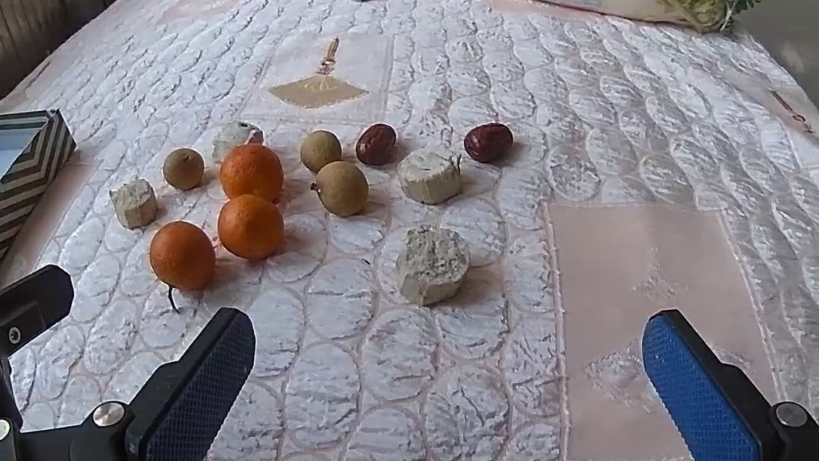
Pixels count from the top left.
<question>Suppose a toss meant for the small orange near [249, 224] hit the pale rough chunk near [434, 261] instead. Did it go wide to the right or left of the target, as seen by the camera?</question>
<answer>Right.</answer>
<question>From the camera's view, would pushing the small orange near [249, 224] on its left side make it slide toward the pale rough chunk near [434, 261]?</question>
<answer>Yes.</answer>
